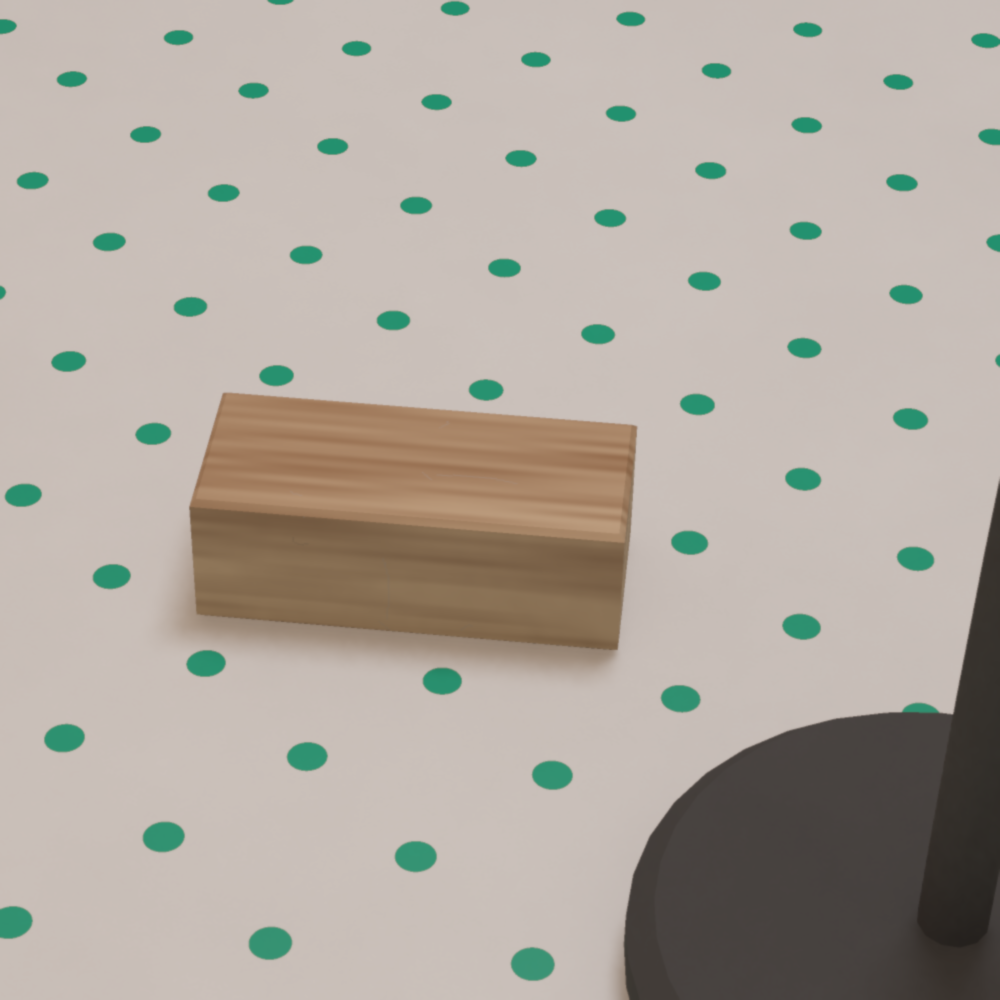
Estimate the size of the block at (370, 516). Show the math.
True size ≈ 9.0 cm
Endpoints: (190, 502), (629, 537)
Apparent size = √((629 − 190)² + (537 − 502)²) = 440 px
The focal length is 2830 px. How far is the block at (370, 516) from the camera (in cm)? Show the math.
Depth = focal length × true size ÷ apparent size = 2830 × 9.0 ÷ 440 = 57.9 cm
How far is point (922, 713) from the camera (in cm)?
55.7
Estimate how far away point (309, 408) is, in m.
0.60
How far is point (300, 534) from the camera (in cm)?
58.2
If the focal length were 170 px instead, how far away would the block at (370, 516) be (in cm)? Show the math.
Depth = focal length × true size ÷ apparent size = 170 × 9.0 ÷ 440 = 3.5 cm
